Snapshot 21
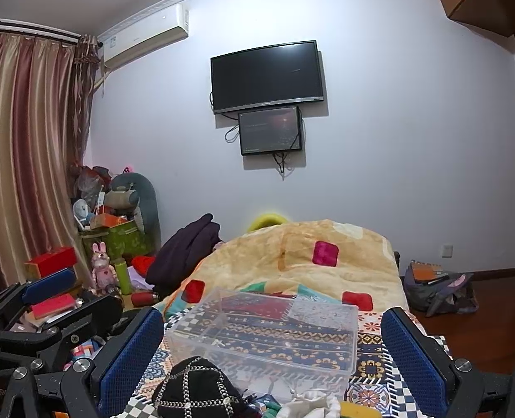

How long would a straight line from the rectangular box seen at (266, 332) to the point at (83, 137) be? about 2.43 m
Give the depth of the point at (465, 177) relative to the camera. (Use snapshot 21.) about 1.36 m
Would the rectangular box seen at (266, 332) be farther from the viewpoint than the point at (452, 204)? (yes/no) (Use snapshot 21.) no
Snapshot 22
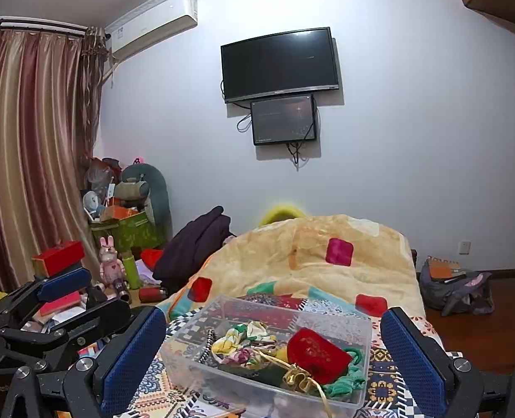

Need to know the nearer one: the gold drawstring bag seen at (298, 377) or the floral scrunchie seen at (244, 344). the gold drawstring bag
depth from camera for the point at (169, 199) about 1.98 m
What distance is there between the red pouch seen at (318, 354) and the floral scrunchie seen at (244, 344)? about 0.10 m
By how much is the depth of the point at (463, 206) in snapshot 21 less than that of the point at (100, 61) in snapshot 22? 0.43 m
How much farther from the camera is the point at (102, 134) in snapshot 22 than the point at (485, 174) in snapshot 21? 0.78 m
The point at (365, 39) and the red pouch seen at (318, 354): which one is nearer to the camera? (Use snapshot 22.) the red pouch seen at (318, 354)
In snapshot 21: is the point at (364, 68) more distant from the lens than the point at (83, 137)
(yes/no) no
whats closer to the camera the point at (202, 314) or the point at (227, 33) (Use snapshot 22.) the point at (202, 314)
